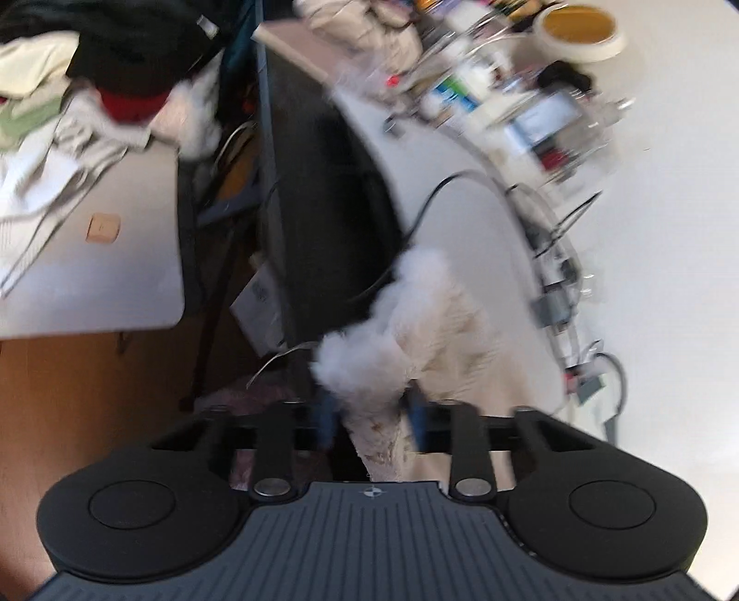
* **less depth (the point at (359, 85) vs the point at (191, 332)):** The point at (359, 85).
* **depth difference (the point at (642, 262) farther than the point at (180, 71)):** 146 millimetres.
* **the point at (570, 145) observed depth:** 468 millimetres.
